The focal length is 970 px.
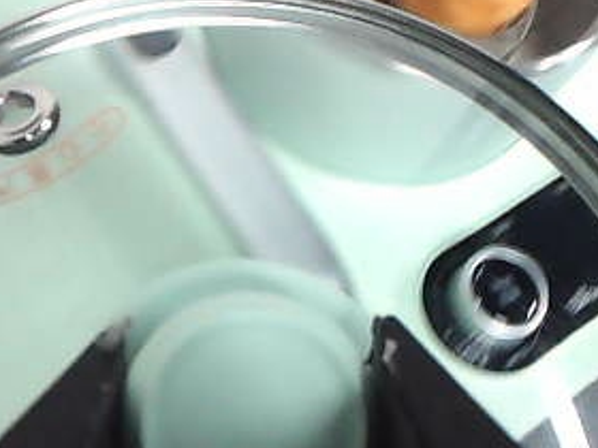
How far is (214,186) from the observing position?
0.300 meters

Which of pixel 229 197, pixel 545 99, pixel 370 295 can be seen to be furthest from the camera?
pixel 370 295

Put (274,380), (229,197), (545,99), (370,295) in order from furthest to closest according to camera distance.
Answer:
(370,295), (229,197), (545,99), (274,380)

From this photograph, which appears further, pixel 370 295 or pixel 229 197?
pixel 370 295

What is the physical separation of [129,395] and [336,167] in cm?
26.4

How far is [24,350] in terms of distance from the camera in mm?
308

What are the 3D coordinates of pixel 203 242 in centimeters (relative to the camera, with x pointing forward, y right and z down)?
(32.8, -3.2, 0.6)

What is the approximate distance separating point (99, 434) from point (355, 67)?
22.2 cm

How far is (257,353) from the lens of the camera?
117mm

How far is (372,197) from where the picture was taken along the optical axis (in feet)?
1.244

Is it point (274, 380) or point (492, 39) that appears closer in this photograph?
point (274, 380)

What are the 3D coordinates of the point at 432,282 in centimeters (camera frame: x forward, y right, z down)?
(36.7, 4.9, 2.1)

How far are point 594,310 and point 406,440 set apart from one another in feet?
0.959

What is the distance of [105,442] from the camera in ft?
0.343

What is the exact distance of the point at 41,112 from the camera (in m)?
0.336

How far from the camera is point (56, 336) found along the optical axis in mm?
311

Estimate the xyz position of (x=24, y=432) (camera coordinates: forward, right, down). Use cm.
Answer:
(9.5, -2.6, 2.0)

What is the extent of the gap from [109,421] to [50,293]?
217 mm

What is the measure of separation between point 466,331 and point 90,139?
0.150m

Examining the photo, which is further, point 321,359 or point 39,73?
point 39,73

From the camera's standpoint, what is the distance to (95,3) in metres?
0.165

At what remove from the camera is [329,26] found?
0.577ft

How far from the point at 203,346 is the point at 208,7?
0.075 meters
